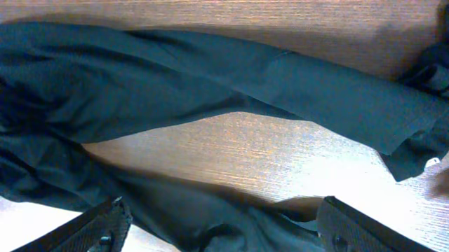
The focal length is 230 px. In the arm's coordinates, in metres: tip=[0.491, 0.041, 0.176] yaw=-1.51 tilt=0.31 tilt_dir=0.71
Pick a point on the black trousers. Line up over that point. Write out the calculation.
Black trousers: pixel (210, 84)
Going straight down, the gripper lands at: (253, 127)
Error right in the picture ≈ -0.050 m
Error up in the picture ≈ 0.051 m
Picture right, in the arm's axes = (cos(yaw), sin(yaw)) = (cos(-1.51), sin(-1.51)) = (0.061, -0.998)
Picture up, in the arm's axes = (-sin(yaw), cos(yaw)) = (0.998, 0.061)
Move = error right * picture right + error up * picture up = -0.050 * (0.061, -0.998) + 0.051 * (0.998, 0.061) = (0.048, 0.053) m
New position = tip + move = (0.491, 0.041) + (0.048, 0.053) = (0.539, 0.094) m
Length of the move = sqrt(0.048^2 + 0.053^2) = 0.072 m
Lined up before moving (within 0.02 m)? 0.072 >= 0.02, so no
